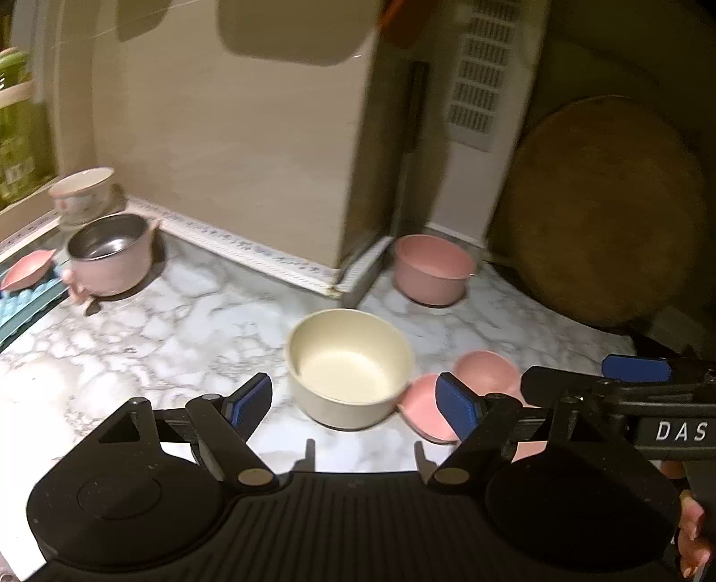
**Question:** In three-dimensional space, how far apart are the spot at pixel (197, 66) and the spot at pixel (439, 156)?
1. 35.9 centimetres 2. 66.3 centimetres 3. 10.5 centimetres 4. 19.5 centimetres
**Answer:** 1.

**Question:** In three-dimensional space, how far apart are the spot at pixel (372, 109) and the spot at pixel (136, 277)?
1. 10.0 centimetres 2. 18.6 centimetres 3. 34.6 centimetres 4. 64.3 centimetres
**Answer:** 3.

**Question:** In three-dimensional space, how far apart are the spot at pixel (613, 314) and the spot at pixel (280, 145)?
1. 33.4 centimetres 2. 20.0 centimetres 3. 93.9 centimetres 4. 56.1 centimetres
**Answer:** 4.

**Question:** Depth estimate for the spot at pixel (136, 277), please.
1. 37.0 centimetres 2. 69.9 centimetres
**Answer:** 1.

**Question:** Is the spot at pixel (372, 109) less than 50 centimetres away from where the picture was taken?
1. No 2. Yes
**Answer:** 2.

